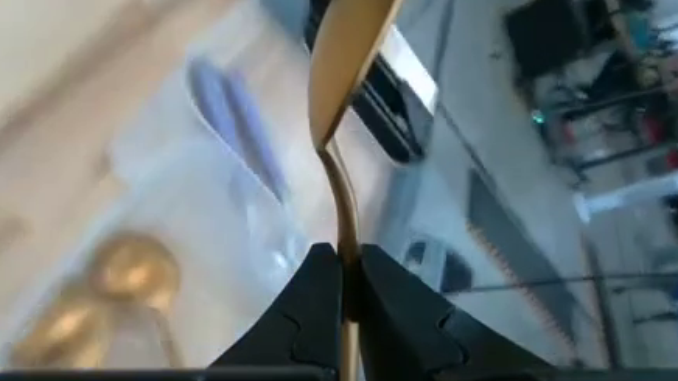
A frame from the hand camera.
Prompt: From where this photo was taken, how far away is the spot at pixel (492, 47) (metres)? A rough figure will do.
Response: roughly 3.8 m

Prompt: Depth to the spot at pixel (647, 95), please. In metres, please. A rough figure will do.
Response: roughly 3.8 m

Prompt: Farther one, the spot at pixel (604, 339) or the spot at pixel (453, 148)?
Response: the spot at pixel (604, 339)

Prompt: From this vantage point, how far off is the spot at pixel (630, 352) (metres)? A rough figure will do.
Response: roughly 3.8 m

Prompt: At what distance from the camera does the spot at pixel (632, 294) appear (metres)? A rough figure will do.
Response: roughly 4.1 m

